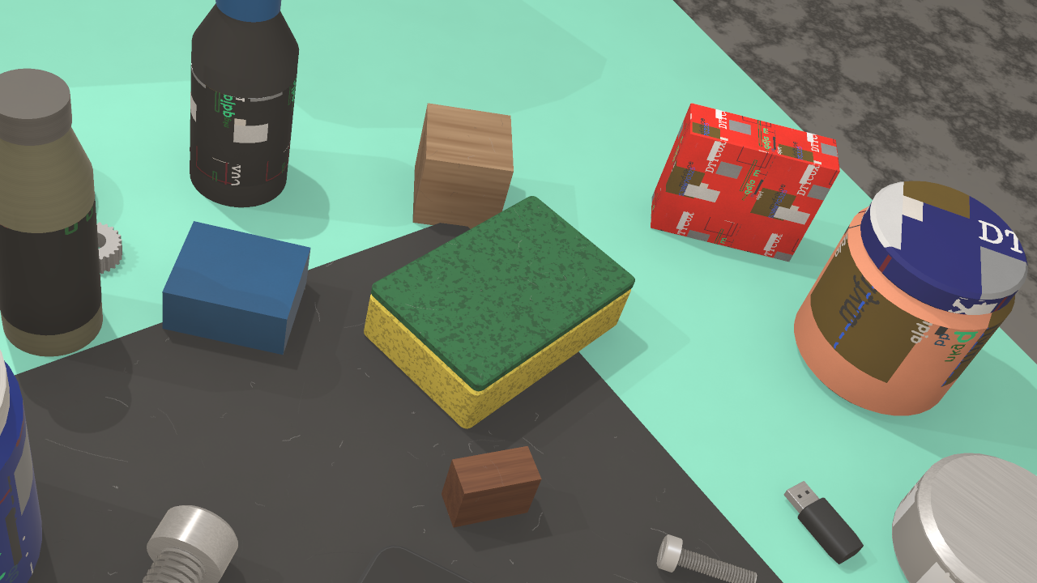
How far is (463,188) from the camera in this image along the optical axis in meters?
0.603

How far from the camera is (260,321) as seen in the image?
522mm

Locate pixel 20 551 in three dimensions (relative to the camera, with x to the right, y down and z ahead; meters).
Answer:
(-0.180, 0.094, 0.414)

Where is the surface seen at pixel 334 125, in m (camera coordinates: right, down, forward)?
(-0.106, -0.096, 0.660)

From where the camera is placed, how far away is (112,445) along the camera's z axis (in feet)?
1.592

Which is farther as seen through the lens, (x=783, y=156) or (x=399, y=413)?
(x=783, y=156)

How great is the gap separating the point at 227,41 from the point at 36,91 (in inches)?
4.64

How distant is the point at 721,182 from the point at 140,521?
1.141 ft

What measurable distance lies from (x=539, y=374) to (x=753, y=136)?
18.1cm

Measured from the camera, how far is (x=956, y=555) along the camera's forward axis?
503 millimetres

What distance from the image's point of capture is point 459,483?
47.9 centimetres

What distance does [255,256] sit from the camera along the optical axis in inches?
21.28

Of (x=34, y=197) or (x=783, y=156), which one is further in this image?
(x=783, y=156)

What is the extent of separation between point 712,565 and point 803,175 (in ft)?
0.754

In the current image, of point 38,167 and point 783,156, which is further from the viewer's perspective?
point 783,156

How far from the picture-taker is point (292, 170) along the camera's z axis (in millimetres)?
627

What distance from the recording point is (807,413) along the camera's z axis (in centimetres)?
58.9
